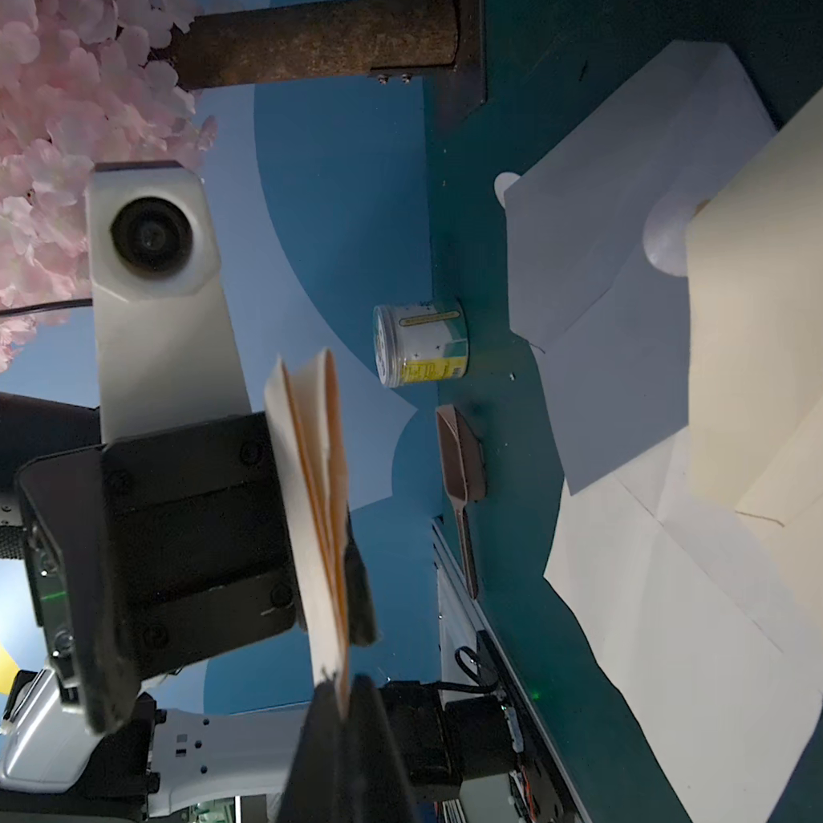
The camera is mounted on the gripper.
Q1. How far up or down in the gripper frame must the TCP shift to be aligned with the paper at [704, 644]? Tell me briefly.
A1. Move 4.6 inches down.

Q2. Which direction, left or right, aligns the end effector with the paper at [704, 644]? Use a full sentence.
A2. To grasp the paper at [704, 644], the jaws have to slide right.

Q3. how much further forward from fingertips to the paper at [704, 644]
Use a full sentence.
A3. The along-axis distance from the fingertips to the paper at [704, 644] works out to 4.7 inches.

